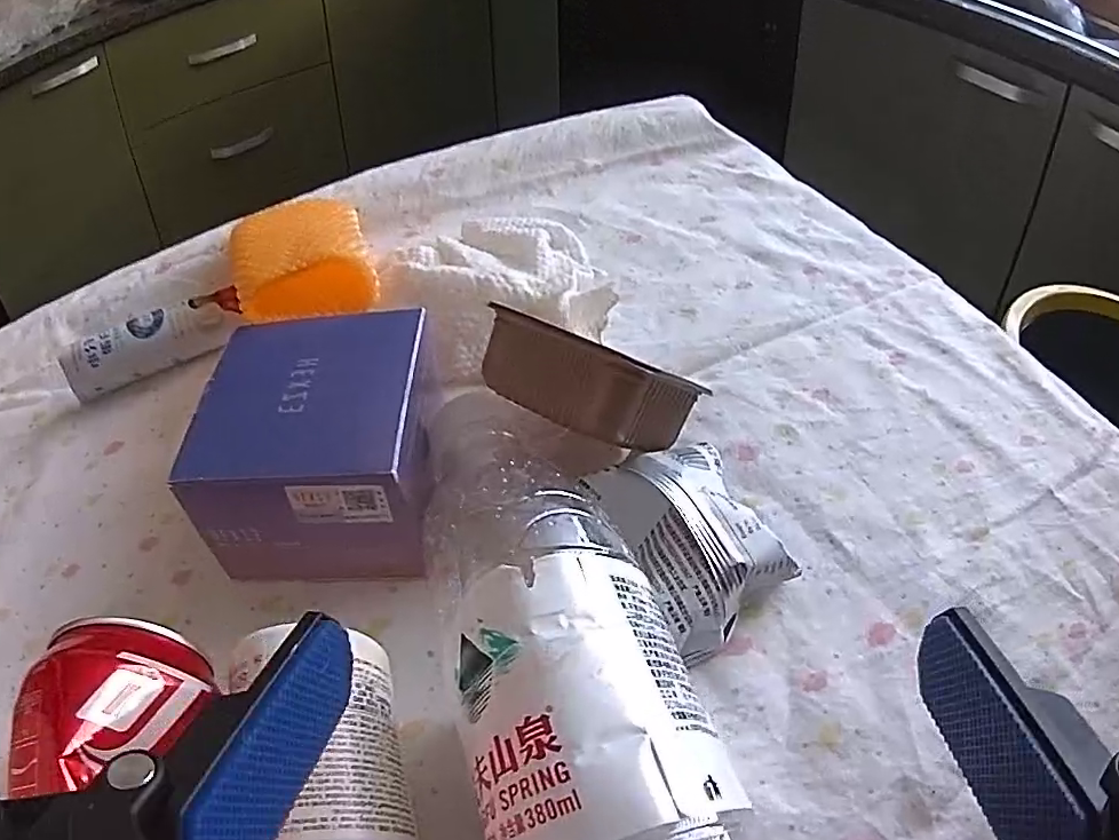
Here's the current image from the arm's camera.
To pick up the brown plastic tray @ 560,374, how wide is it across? 2.8 cm
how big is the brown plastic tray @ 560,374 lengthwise 6.9 cm
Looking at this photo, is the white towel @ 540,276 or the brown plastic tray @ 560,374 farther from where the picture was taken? The white towel
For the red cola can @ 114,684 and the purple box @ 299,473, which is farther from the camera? The purple box
